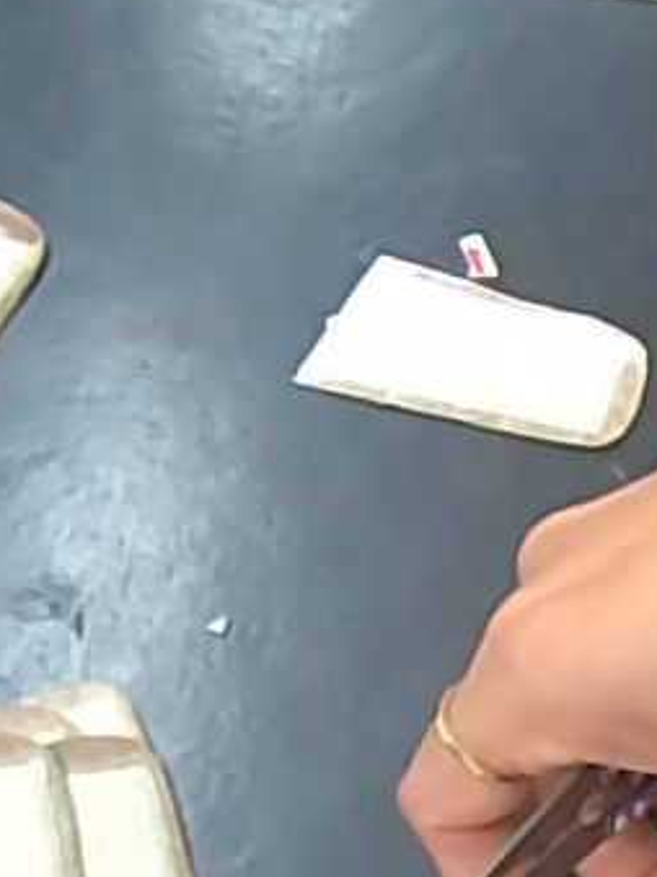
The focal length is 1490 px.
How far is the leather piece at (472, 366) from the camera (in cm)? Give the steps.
Opposite edges: (325, 321), (643, 401)
Real size ≈ 7.1 cm
Size in the image = √((643 − 325)² + (401 − 321)²) = 328 px
Depth = focal length × real size ÷ size in the image = 1490 × 7.1 ÷ 328 = 32.3 cm
